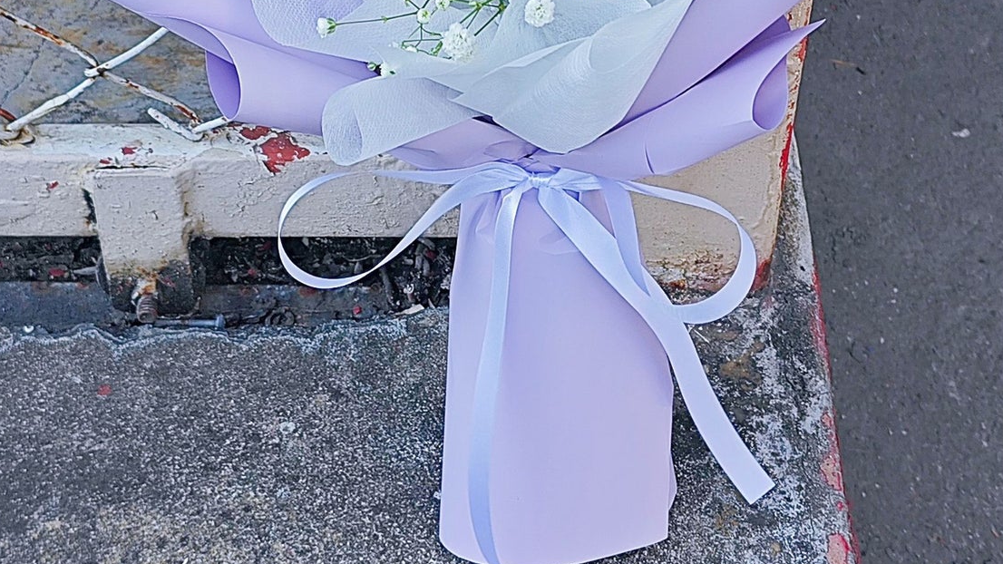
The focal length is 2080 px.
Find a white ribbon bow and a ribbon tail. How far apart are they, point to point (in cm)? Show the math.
White ribbon bow: pixel (612, 267), depth ≈ 74.1 cm
Ribbon tail: pixel (489, 403), depth ≈ 74.7 cm
Offset in the image plane ≈ 6.6 cm
Depth offset = 74.7 - 74.1 = 0.6 cm
Distance = √(offset in the image plane² + depth offset²) = √(6.6² + 0.6²) = 6.6 cm
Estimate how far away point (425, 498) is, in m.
0.85
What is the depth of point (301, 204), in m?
0.94
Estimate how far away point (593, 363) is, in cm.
76.9
